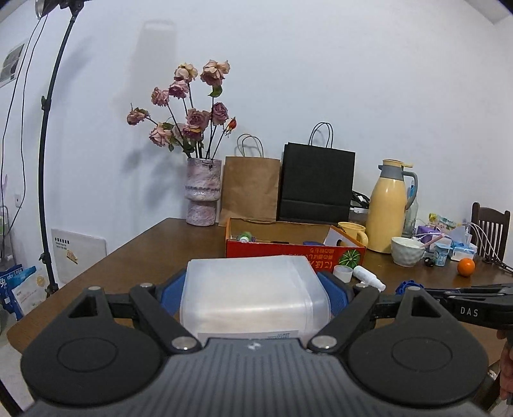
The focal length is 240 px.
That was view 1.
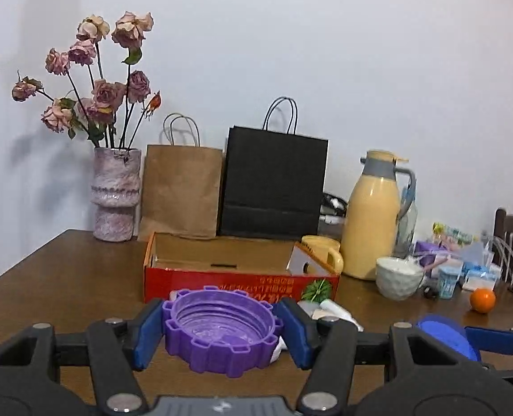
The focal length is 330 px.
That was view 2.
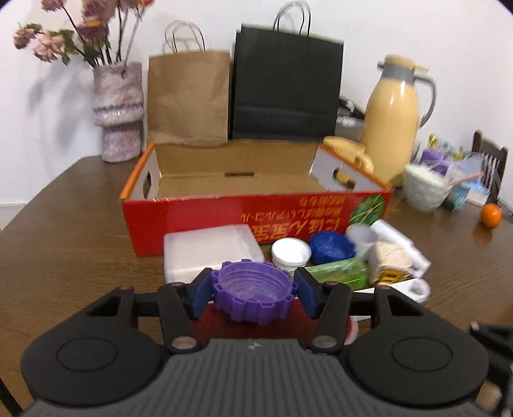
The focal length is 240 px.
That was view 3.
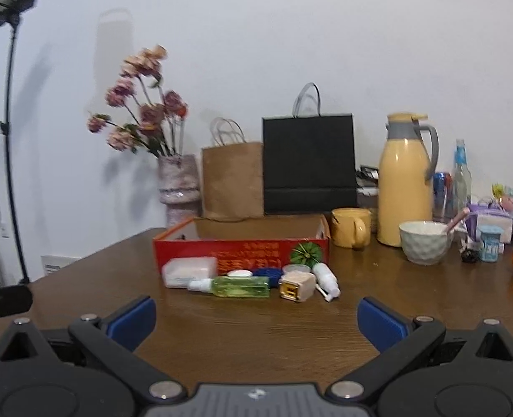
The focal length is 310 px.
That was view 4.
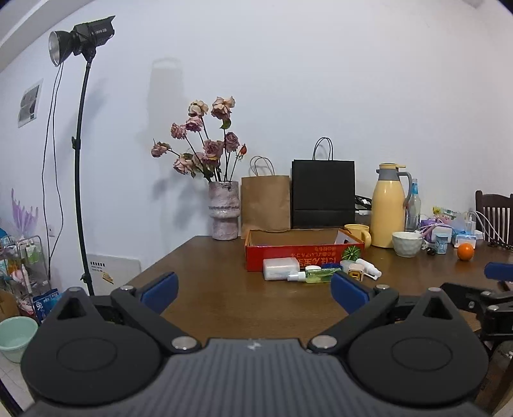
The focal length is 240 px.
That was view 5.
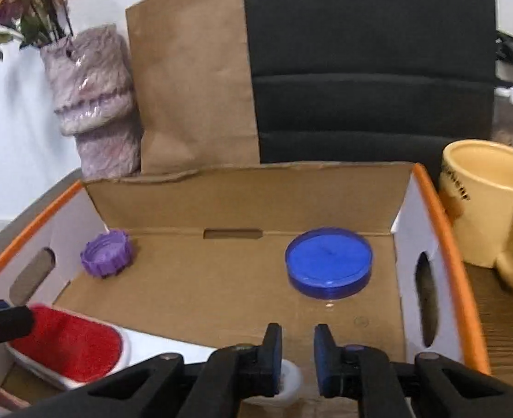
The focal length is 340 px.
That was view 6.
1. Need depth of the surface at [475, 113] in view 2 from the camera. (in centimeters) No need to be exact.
104 cm
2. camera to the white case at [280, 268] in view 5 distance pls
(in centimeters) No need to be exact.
55 cm
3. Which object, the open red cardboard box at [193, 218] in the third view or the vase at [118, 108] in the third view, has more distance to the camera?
the vase
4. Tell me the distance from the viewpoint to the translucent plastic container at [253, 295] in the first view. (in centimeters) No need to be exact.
12 cm
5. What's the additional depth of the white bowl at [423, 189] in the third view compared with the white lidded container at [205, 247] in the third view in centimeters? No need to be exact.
17 cm
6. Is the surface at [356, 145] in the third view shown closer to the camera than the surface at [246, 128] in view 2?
yes
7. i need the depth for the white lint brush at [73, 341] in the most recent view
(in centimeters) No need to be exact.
19 cm
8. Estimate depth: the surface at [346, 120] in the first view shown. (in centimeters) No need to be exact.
87 cm
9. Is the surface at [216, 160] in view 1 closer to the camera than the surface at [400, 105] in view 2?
yes
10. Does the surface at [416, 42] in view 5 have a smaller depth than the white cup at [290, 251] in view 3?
no
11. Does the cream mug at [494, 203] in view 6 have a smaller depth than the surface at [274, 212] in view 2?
yes
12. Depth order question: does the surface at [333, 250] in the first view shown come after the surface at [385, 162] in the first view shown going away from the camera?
no
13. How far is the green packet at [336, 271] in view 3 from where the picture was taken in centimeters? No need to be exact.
20 cm
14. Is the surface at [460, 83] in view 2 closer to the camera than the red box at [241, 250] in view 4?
no
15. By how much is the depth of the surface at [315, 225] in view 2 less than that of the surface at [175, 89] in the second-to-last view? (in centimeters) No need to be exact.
15 cm
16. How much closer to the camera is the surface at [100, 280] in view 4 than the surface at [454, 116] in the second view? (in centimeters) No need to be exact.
47 cm
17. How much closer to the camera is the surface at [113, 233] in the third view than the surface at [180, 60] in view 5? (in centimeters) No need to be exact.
73 cm
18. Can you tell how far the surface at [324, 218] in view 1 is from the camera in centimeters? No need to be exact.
82 cm
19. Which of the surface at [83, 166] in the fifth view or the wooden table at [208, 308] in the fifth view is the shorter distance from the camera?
the wooden table at [208, 308] in the fifth view
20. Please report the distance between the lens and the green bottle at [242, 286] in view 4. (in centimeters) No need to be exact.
46 cm
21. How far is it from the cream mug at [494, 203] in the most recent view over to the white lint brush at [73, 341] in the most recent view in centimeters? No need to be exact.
30 cm
